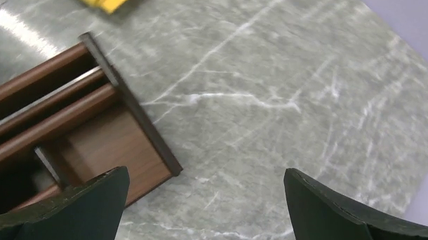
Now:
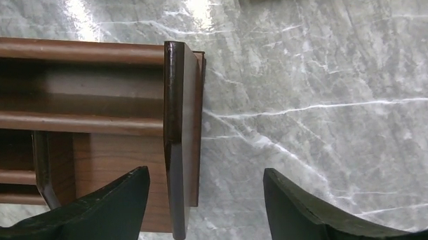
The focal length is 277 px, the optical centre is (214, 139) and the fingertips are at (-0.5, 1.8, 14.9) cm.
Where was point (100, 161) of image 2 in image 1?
[90, 158]
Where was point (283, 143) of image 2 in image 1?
[207, 91]
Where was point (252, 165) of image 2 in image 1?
[199, 118]
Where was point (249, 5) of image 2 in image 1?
[121, 21]
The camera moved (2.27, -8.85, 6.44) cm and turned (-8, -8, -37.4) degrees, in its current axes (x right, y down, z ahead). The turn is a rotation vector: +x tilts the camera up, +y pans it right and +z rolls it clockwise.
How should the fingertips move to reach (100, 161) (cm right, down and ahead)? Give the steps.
Match in image 1: (90, 158)
Lens distortion: small
Without the rotation = (90, 158) rotated by (8, 8, 37.4) degrees = (155, 57)
Shift in y = 57 - 161 = -104 px
Pixels from centre = 57 - 139 = -82 px
Depth = (focal length * move down - pixels from centre * move ahead) / shift = (277 * (-8.85) - (-82) * 6.44) / (-104) = (-2451.45 - (-528.08)) / (-104) = -1923.37 / (-104) = 18.5 cm
Right of the camera = (x - centre x) * depth / focal length = (100 - 214) * 18.5 / 277 = -7.6 cm
Down from the camera = (y - centre y) * depth / focal length = (161 - 139) * 18.5 / 277 = 1.5 cm
From the fingertips = (right, down, depth) - fingertips = (-7.6, 1.5, 18.5) - (-0.5, 1.8, 14.9) = (-7.1, -0.3, 3.6) cm
If I closed now, would that point be between the fingertips? no
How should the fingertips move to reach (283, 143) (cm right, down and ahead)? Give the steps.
Match in image 1: (207, 91)
Lens distortion: small
Without the rotation = (207, 91) rotated by (8, 8, 37.4) degrees = (288, 70)
Shift in y = 70 - 143 = -73 px
Pixels from centre = 70 - 139 = -69 px
Depth = (focal length * move down - pixels from centre * move ahead) / shift = (277 * (-8.85) - (-69) * 6.44) / (-73) = (-2451.45 - (-444.36)) / (-73) = -2007.09 / (-73) = 27.5 cm
Right of the camera = (x - centre x) * depth / focal length = (283 - 214) * 27.5 / 277 = 6.9 cm
Down from the camera = (y - centre y) * depth / focal length = (143 - 139) * 27.5 / 277 = 0.4 cm
From the fingertips = (right, down, depth) - fingertips = (6.9, 0.4, 27.5) - (-0.5, 1.8, 14.9) = (7.4, -1.4, 12.6) cm
If I closed now, would that point be between the fingertips? no
